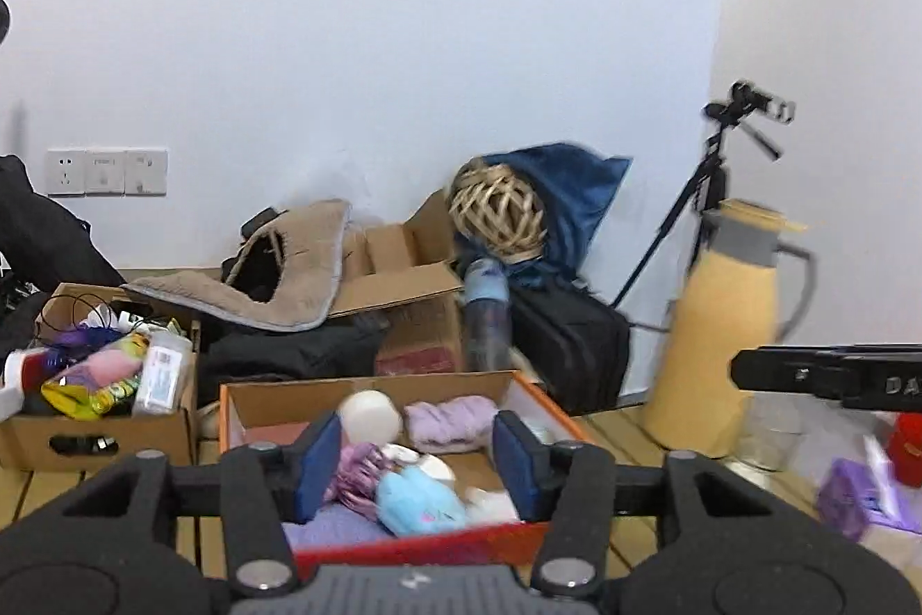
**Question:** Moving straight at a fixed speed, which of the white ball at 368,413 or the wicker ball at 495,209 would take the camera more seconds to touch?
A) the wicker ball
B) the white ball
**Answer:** A)

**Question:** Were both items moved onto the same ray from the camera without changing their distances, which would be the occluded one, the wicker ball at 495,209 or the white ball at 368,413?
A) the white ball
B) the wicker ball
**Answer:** B)

